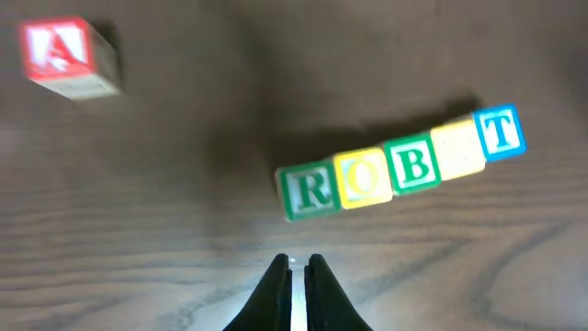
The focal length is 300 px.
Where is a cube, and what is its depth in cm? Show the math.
Position in the image: (67, 55)
Opposite edges: (66, 18), (74, 98)
Size in the image = √((74 − 66)² + (98 − 18)²) = 80 px
Physical size ≈ 4.2 cm
Depth = focal length × physical size / size in the image = 300 × 4.2 / 80 = 15.8 cm
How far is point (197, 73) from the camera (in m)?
0.19
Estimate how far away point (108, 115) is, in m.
0.18
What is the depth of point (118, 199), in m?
0.17
